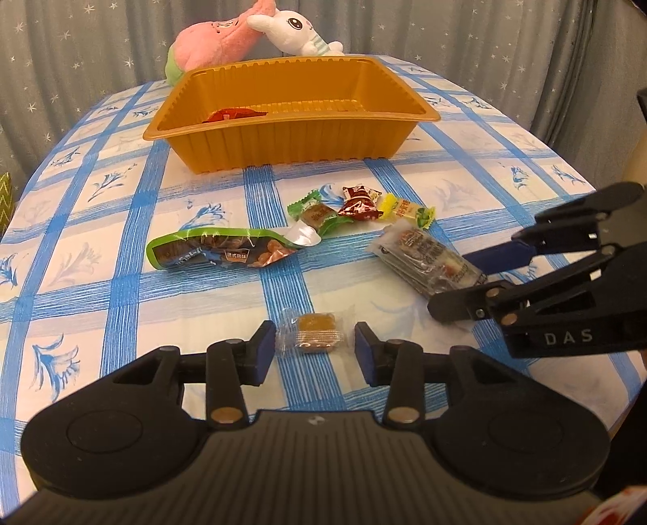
1. Pixel (125, 311) is how far from the camera? (Unit: centimeters)
17.4 cm
2. Give me the range from the camera to pixel (260, 131). (Unit: centimeters)
24.3 cm
3. how far apart pixel (466, 120) and pixel (260, 131)
(Unit: centimeters)
33.1 cm
4. Tell me how far it is between pixel (395, 214) and pixel (127, 254). (Unit: centimeters)
21.5 cm
5. From the camera, how far is pixel (149, 161)? (Unit: centimeters)
30.1 cm
